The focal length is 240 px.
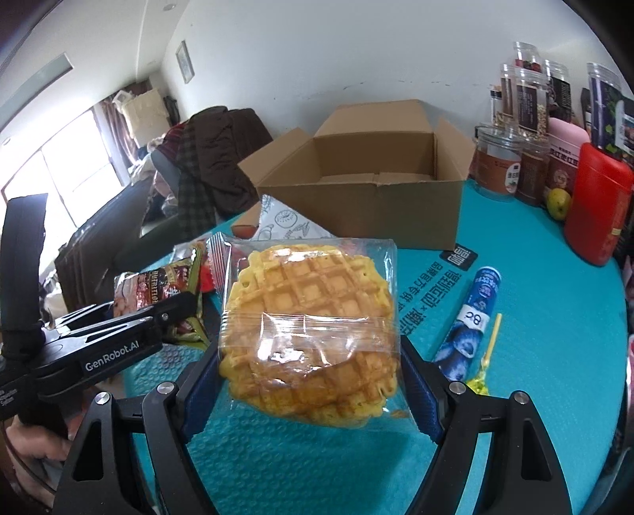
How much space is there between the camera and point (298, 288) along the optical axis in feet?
0.323

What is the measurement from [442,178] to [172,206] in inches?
60.40

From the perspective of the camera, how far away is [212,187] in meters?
0.751

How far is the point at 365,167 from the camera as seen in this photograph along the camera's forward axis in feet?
1.415

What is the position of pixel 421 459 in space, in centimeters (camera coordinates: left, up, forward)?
(-7.1, -12.3, 11.2)

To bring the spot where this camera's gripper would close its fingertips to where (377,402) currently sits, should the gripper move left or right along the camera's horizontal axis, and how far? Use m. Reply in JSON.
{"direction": "right", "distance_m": 0.024}

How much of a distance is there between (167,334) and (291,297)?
0.120 metres

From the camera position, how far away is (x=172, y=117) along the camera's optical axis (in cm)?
210.9

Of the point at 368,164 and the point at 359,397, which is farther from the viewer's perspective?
the point at 368,164

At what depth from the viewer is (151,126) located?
1987mm

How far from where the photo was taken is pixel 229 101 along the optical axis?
3.788ft

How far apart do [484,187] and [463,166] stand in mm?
174

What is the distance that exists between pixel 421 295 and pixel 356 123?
0.379 meters

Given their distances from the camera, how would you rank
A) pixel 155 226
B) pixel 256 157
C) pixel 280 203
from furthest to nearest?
1. pixel 155 226
2. pixel 256 157
3. pixel 280 203

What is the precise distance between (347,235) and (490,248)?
0.584 ft

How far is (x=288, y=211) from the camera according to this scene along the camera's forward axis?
24.6cm

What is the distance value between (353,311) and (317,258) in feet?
0.095

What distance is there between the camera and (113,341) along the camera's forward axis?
0.081m

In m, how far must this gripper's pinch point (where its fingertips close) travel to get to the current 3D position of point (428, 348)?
0.105

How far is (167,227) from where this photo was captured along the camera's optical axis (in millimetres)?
878

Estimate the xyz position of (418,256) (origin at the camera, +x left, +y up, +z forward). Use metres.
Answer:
(-0.117, 0.016, 0.252)

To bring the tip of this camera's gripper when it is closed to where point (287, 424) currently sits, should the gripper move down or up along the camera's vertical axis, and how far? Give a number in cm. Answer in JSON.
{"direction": "down", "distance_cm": 7.6}

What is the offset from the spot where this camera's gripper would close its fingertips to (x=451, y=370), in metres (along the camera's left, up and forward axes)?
(-0.089, -0.028, 0.001)

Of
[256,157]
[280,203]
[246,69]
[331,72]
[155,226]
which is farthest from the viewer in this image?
[155,226]

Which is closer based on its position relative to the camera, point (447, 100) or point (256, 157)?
point (256, 157)

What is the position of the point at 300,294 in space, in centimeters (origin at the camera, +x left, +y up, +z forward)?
(0.5, -1.0, 9.7)

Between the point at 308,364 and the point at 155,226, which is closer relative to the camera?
the point at 308,364
